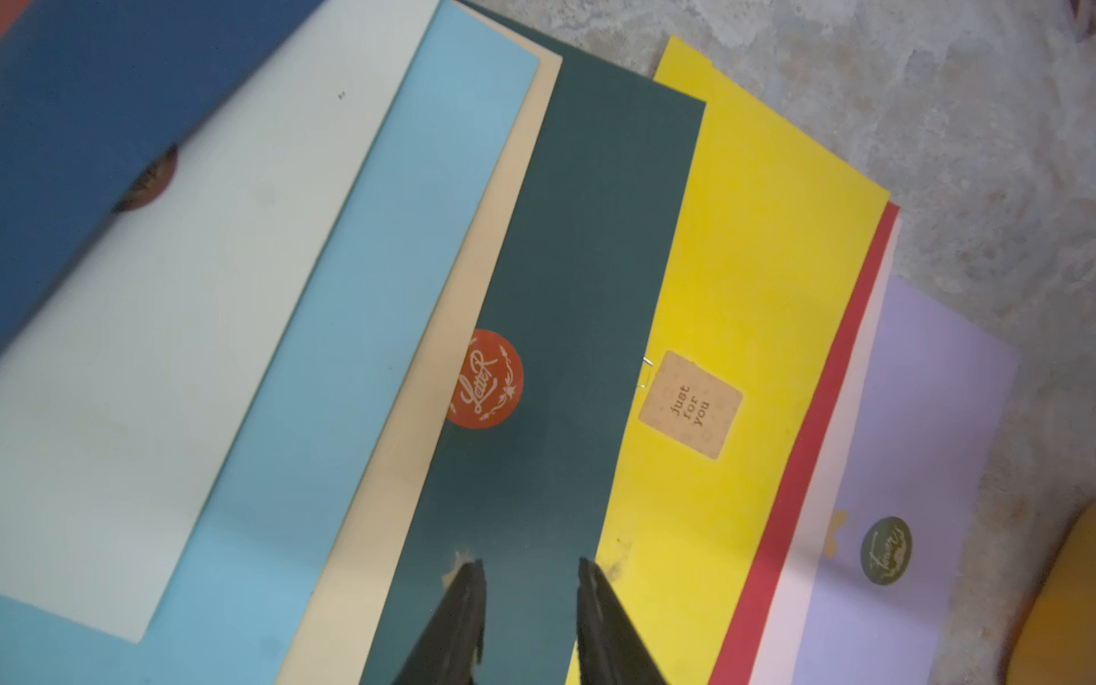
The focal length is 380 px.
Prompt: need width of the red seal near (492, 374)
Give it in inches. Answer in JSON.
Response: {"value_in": 0.8}

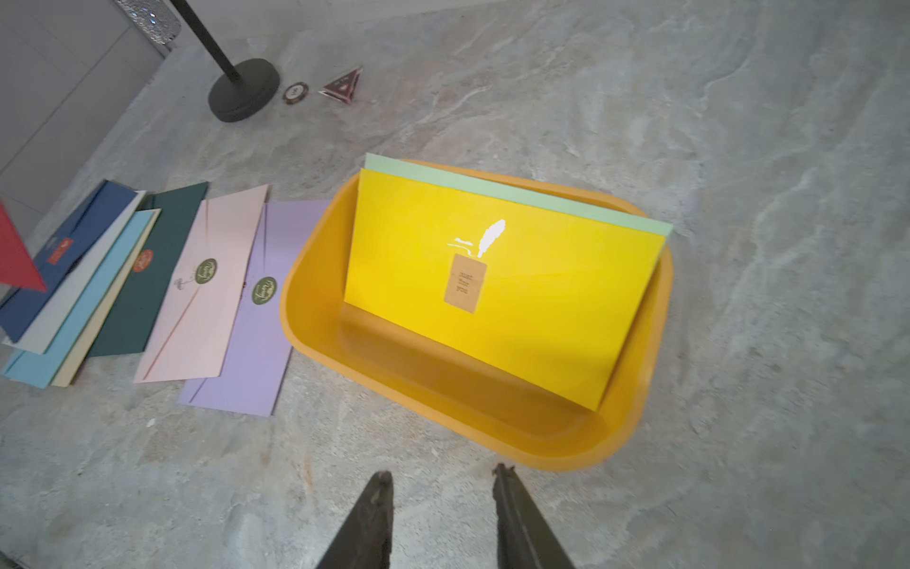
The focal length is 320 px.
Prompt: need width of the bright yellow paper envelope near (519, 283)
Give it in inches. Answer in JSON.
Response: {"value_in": 4.4}

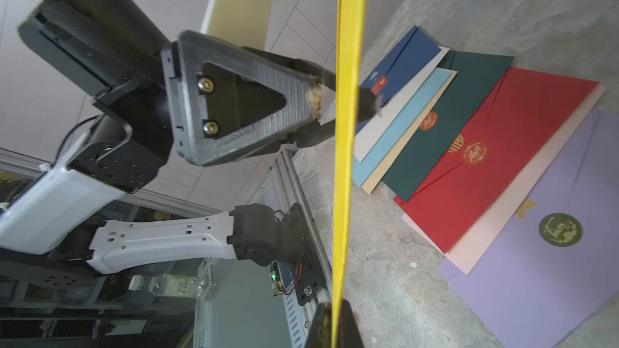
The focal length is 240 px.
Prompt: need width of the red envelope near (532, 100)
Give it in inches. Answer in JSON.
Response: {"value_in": 3.5}

